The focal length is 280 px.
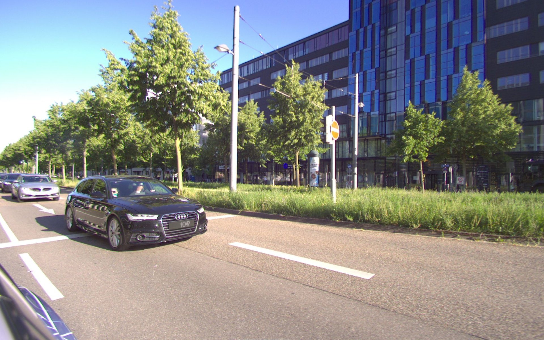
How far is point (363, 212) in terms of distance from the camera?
783 centimetres

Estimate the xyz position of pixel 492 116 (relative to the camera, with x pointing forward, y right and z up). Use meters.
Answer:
(23.79, 18.90, 4.30)

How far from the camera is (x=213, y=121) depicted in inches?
1149

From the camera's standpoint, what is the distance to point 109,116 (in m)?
21.6

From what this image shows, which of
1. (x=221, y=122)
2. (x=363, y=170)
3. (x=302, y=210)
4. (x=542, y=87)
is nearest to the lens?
(x=302, y=210)

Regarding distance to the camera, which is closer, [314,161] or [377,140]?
[314,161]

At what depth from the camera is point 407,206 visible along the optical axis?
7.81m

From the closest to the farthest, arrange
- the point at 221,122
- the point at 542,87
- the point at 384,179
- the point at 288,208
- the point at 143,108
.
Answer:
the point at 288,208, the point at 143,108, the point at 221,122, the point at 542,87, the point at 384,179

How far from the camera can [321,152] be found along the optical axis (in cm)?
3943

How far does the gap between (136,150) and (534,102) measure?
59003mm

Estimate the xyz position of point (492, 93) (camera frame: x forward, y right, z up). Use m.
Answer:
(23.46, 18.60, 6.06)

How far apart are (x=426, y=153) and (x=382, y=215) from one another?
11.5 meters

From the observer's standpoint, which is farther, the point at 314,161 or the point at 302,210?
the point at 314,161

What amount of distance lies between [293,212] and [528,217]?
5.75 meters

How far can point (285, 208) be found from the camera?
947cm

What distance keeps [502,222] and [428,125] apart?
38.3ft

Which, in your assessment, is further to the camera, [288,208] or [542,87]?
[542,87]

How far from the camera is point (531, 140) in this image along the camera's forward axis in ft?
117

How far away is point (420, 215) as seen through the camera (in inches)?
281

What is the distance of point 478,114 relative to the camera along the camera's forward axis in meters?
23.7

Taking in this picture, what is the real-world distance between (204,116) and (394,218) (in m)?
11.6

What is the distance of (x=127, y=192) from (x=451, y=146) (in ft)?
84.5

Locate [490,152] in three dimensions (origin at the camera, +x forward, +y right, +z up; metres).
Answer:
(23.70, 18.65, 1.40)
